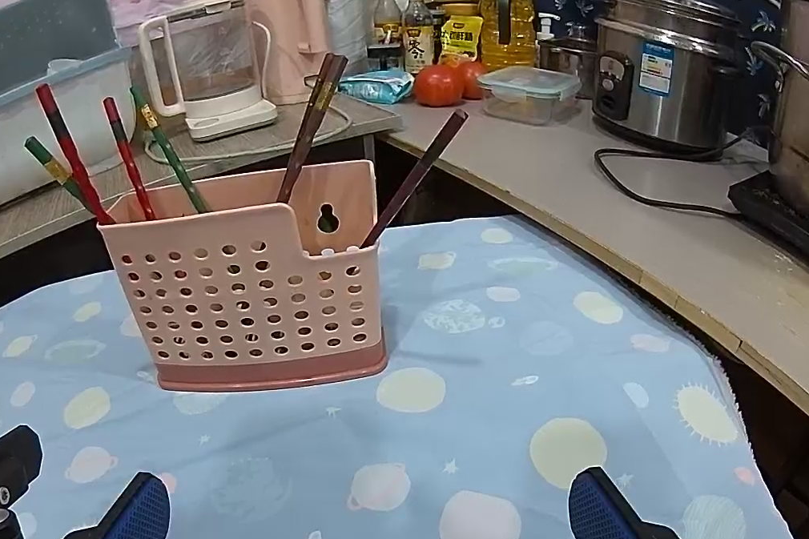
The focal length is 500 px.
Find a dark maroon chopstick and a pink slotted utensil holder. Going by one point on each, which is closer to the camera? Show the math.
Dark maroon chopstick: at (44, 92), depth ≈ 22.4 cm
Pink slotted utensil holder: at (235, 295), depth ≈ 31.7 cm
Comparison: 22.4 < 31.7
Closer to the camera: dark maroon chopstick
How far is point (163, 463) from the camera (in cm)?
31.6
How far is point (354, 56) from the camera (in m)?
0.962
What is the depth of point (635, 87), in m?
0.589
